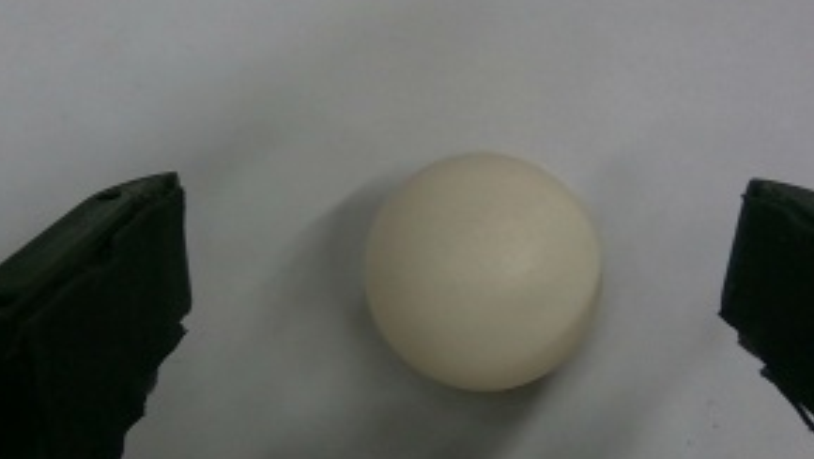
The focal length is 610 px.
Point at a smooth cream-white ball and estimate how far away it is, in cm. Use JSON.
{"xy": [485, 263], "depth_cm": 9.0}
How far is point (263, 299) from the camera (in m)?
0.12
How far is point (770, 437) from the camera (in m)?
0.12
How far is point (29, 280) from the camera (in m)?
0.07
